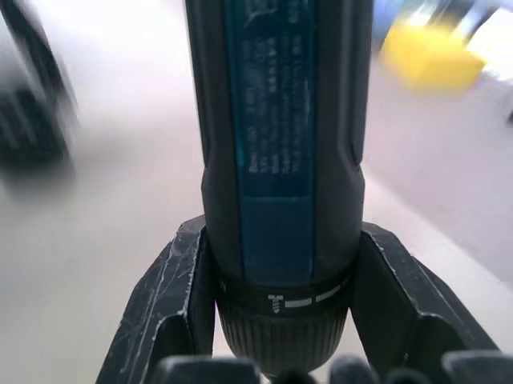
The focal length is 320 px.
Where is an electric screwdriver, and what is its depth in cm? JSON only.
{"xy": [253, 59], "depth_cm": 5.5}
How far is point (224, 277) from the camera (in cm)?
7.1
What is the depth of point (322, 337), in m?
0.08
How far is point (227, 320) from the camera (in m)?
0.08
